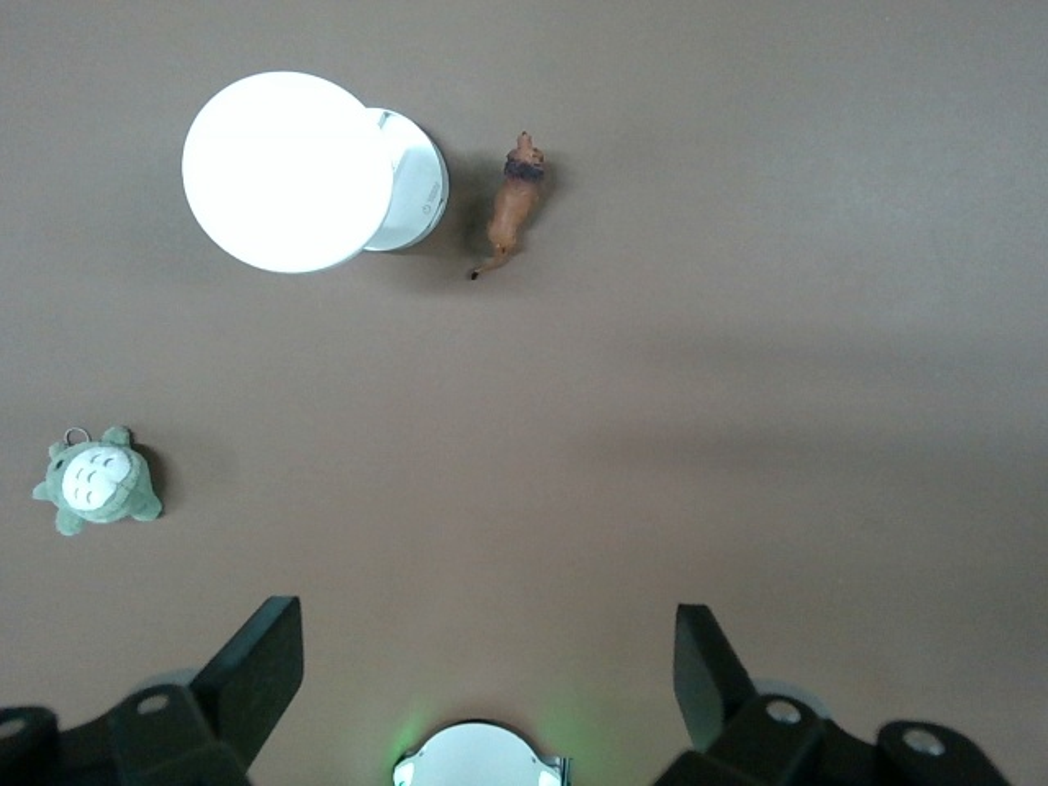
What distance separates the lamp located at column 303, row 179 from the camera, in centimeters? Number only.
36.0

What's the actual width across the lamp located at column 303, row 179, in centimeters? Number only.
11.0

